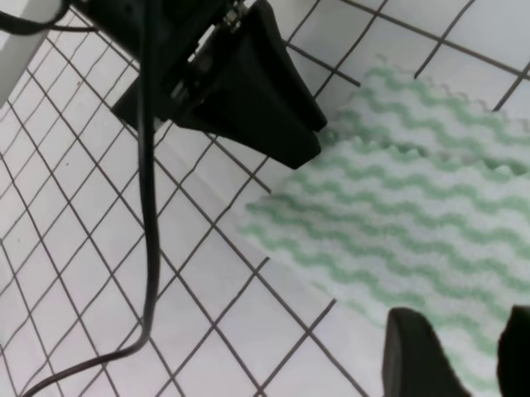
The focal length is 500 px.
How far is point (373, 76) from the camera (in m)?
0.277
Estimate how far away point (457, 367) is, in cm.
20.9
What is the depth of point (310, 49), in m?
0.312
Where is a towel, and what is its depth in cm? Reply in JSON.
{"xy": [407, 215], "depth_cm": 24.0}
